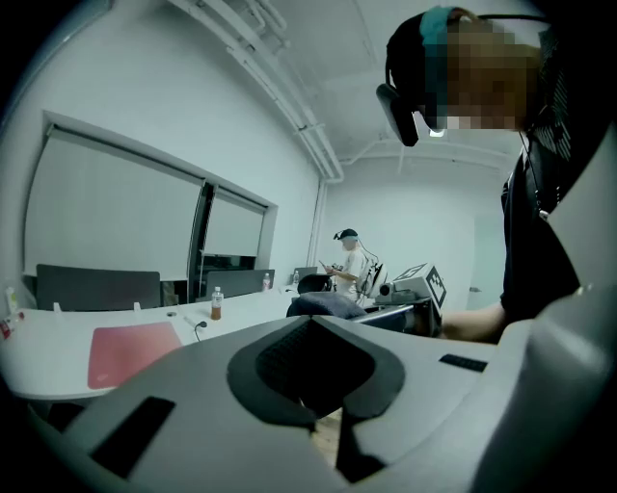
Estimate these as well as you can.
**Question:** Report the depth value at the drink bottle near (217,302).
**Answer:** Approximately 2.5 ft.

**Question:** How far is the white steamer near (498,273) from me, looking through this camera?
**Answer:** I can't see the white steamer here.

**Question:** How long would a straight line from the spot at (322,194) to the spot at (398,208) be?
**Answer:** That's roughly 4.5 ft.

